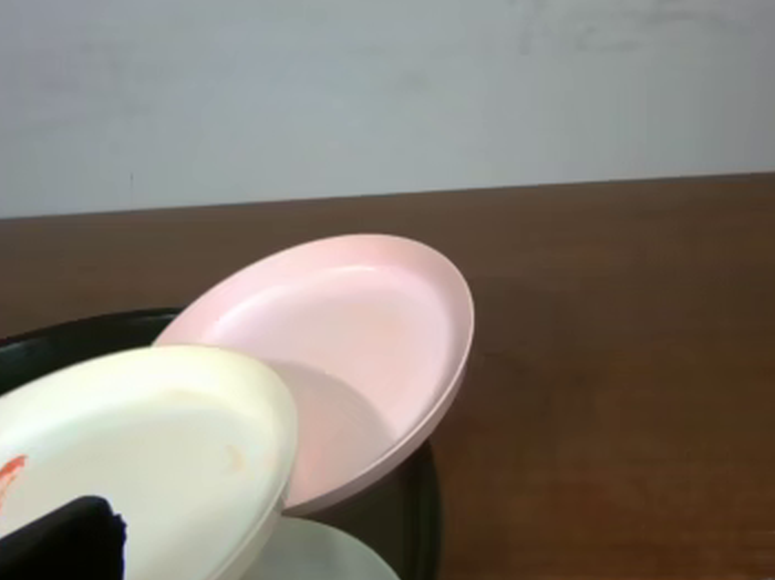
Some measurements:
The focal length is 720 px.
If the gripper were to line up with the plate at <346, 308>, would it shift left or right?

left

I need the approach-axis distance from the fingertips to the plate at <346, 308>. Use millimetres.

283 mm

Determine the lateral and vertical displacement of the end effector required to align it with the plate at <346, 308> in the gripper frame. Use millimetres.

65 mm to the left, 112 mm down

